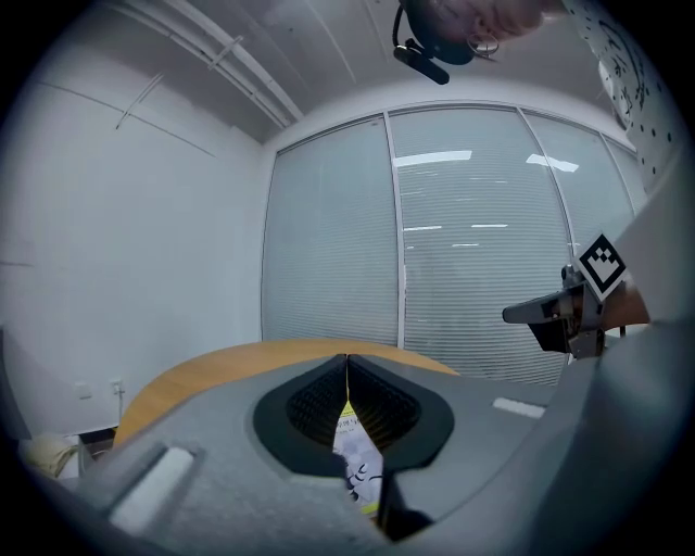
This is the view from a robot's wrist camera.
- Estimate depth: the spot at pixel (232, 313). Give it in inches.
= 47.2
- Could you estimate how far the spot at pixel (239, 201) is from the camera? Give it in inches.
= 51.5
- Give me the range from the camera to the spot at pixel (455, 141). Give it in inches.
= 31.2
